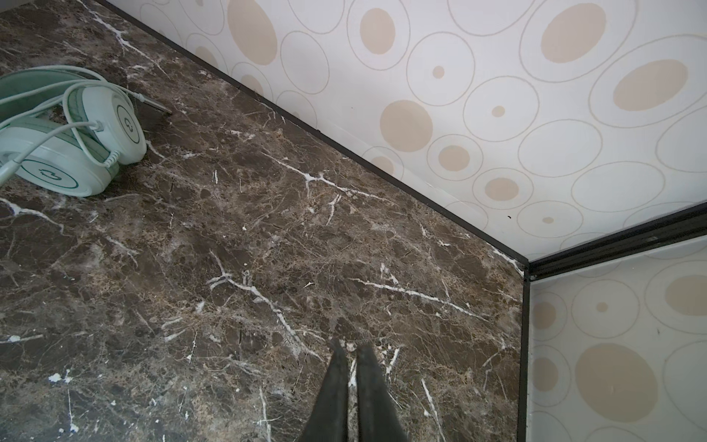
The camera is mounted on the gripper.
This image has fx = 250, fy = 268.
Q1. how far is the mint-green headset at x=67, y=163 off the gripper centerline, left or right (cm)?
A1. Looks like 34cm to the left.

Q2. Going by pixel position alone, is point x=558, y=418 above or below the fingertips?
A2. Point x=558, y=418 appears below the fingertips in the frame.

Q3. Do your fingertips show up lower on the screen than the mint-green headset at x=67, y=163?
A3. Yes.

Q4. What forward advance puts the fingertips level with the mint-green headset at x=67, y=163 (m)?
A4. It's 0.23m.

